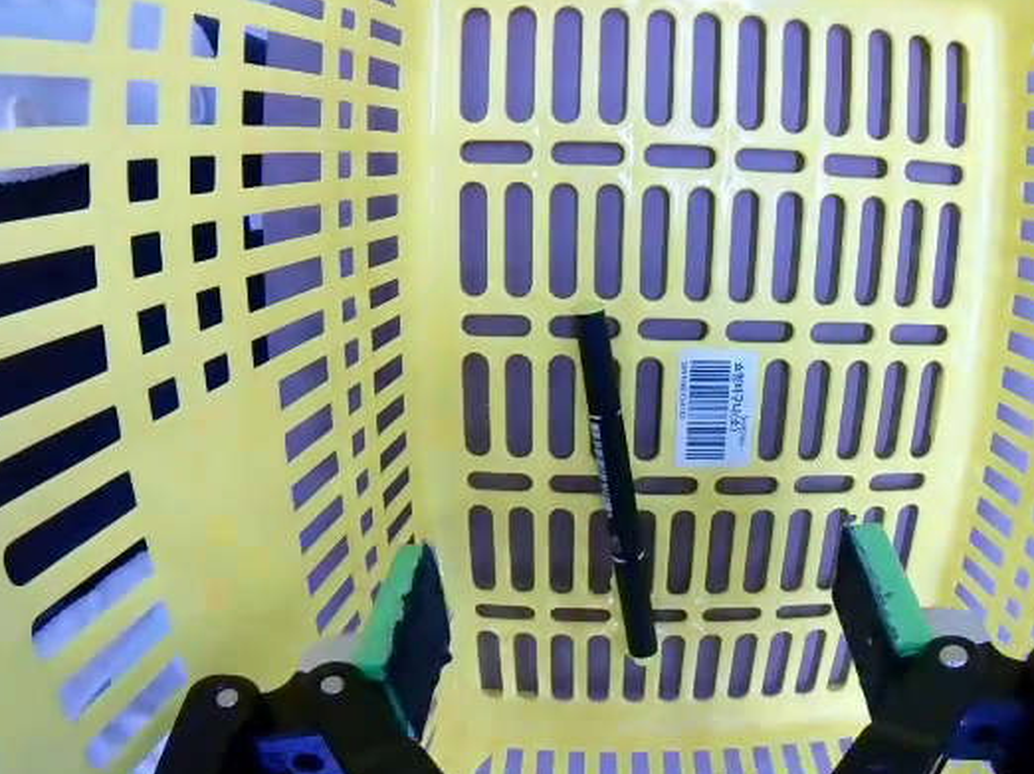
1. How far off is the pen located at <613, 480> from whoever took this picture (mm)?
221 mm.
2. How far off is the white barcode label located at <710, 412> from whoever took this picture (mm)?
228 mm.
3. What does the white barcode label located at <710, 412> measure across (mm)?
Maybe 25 mm.
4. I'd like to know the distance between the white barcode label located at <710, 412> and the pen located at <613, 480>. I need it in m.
It's about 0.038 m.
